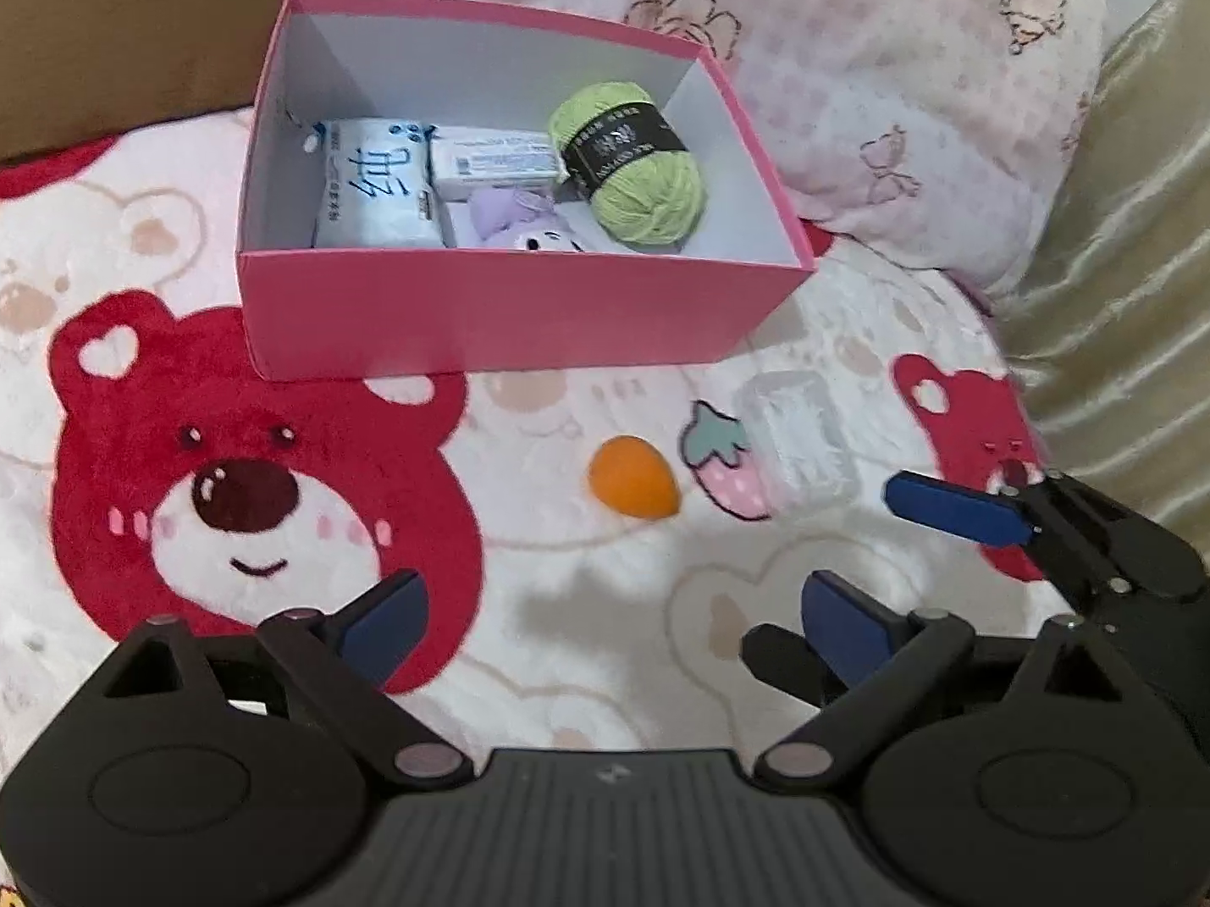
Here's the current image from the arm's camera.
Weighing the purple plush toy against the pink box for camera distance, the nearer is the pink box.
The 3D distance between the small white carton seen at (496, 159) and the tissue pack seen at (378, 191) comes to 3.2 inches.
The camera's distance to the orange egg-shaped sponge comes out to 12.7 inches.
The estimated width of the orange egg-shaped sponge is 2.0 inches.
